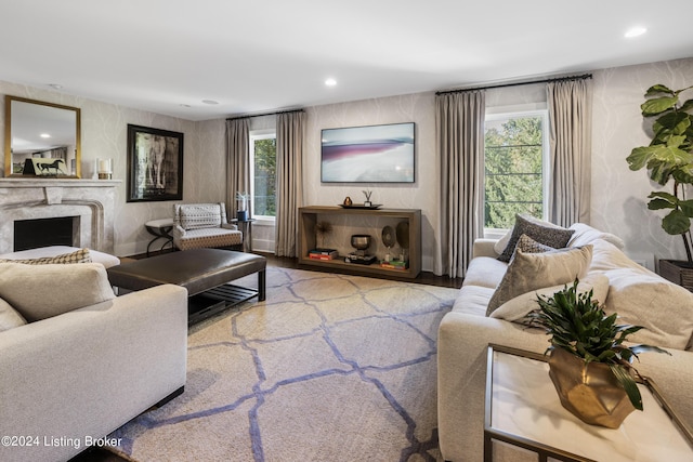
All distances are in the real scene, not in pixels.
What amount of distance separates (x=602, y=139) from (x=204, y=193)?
6.01m

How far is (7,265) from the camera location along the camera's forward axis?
1.34m

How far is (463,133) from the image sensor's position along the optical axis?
4.11 meters

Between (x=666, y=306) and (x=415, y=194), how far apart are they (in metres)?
3.52

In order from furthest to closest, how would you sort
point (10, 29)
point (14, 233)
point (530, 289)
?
point (14, 233) > point (10, 29) > point (530, 289)

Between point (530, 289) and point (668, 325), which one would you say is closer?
point (668, 325)

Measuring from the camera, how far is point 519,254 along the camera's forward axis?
4.72 ft

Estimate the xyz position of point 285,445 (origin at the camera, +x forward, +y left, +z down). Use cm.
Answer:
(146, 26, 92)

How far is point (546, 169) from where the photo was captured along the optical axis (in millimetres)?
3967

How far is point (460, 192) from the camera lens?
13.7 feet

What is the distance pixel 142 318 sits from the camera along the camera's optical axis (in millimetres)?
1520

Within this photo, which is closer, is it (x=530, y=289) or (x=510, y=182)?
(x=530, y=289)

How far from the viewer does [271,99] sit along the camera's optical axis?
15.7 feet

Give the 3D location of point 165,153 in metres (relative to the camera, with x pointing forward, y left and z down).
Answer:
(5.82, 3.10, -1.33)

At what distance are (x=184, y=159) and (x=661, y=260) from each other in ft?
22.5

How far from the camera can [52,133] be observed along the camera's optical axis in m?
4.43

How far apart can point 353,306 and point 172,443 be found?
75.4 inches

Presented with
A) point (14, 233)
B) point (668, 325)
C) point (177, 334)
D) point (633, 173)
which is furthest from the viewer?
point (14, 233)

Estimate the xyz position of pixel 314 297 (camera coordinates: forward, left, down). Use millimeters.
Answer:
(3434, 322, 666)

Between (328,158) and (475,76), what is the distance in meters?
2.23

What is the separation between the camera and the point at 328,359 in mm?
2195

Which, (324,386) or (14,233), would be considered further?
(14,233)

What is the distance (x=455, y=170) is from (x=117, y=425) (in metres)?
3.89
